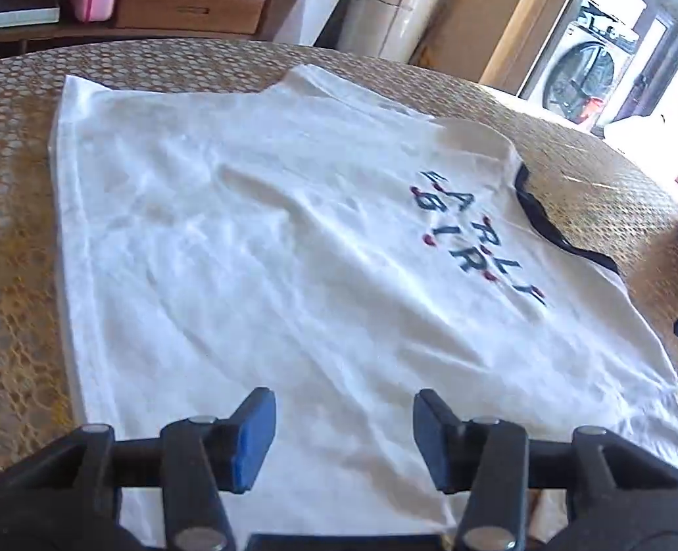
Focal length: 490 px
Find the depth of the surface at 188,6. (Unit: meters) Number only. 1.36
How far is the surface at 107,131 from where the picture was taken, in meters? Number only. 0.33
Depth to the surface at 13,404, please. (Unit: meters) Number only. 0.17
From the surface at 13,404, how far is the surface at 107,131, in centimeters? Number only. 23
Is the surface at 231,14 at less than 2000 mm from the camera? yes
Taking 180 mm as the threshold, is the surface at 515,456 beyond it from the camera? no
